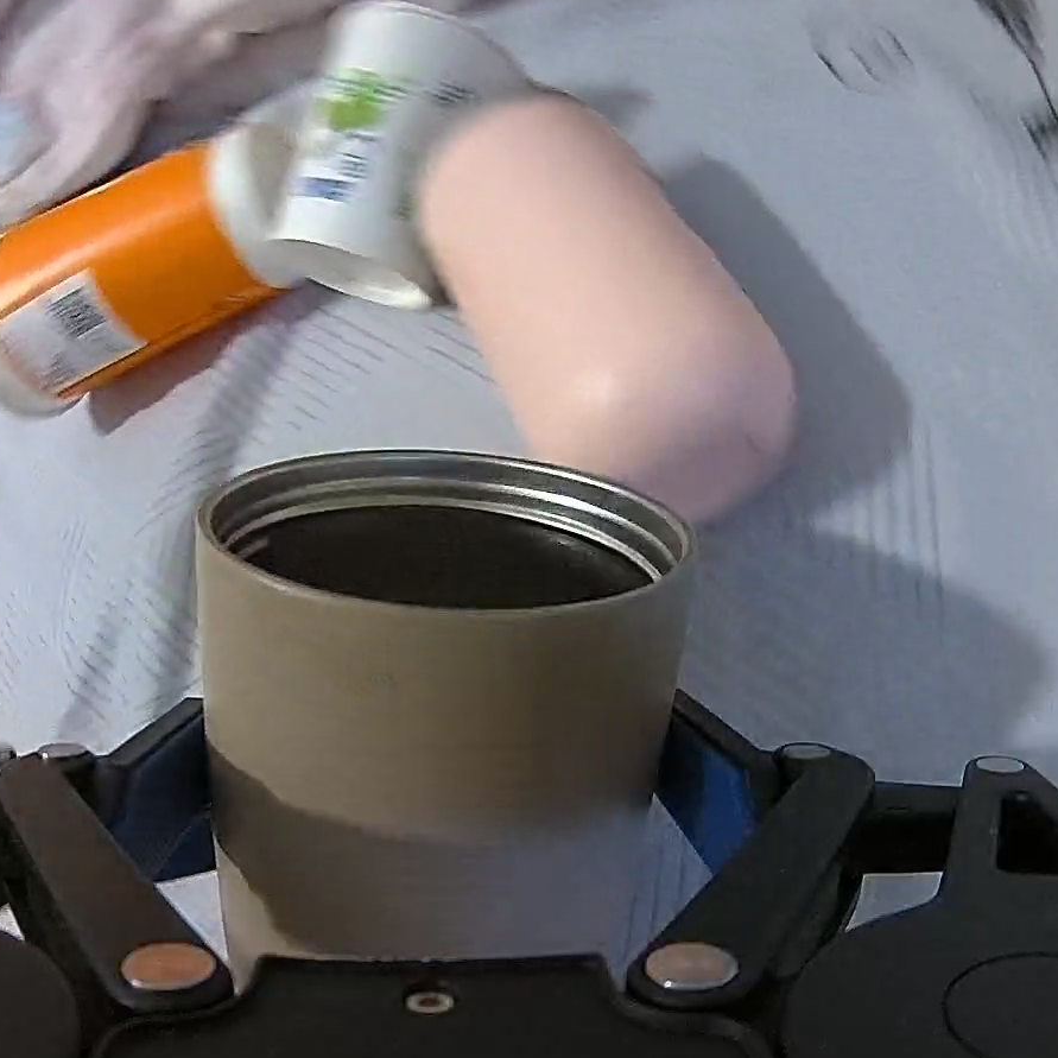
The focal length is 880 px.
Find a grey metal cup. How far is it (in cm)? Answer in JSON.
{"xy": [441, 648], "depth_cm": 9.9}
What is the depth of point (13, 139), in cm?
39.8
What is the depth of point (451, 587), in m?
0.146
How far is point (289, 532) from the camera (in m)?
0.139
